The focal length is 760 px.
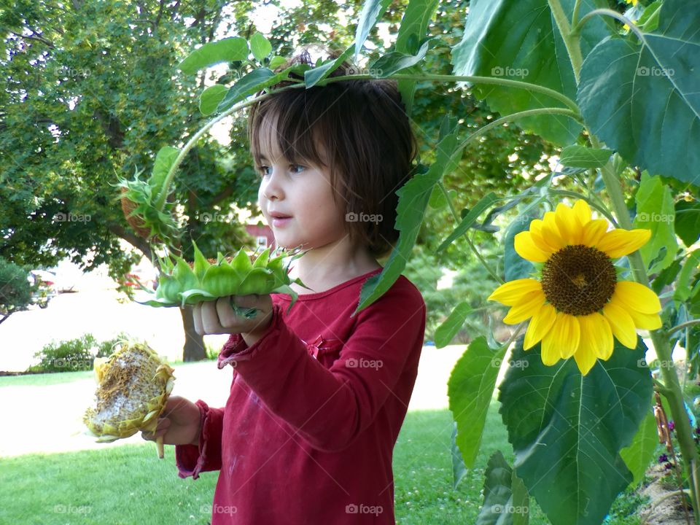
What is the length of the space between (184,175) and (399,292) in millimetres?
2709

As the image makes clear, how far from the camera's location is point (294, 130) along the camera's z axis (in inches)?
25.3

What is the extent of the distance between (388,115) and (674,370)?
0.34 meters

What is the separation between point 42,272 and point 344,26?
5.48 feet

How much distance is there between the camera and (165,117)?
293cm

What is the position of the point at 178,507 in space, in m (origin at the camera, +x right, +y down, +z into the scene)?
(-0.46, 0.66, 2.05)

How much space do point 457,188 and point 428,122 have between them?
0.94ft

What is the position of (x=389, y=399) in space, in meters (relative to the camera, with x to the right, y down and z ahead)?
(0.03, 0.12, 0.65)

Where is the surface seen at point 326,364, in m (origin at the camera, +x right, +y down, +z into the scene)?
(-0.02, 0.09, 0.64)

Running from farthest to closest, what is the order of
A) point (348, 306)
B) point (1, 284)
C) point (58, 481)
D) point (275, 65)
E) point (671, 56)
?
point (1, 284), point (58, 481), point (348, 306), point (275, 65), point (671, 56)

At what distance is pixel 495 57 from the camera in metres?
0.58

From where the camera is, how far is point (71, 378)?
10.6ft

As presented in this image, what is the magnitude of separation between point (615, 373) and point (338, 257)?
0.97 feet

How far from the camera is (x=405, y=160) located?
2.46 ft

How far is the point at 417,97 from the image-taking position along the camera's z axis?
275 centimetres

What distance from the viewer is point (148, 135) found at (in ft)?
9.86

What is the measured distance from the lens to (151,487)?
7.29ft

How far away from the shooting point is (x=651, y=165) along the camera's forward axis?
40 cm

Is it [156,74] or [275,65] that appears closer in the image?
[275,65]

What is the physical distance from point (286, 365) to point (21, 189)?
2.79 metres

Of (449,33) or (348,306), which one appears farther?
(449,33)

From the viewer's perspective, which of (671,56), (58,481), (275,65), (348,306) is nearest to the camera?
(671,56)

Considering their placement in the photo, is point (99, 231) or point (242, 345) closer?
point (242, 345)
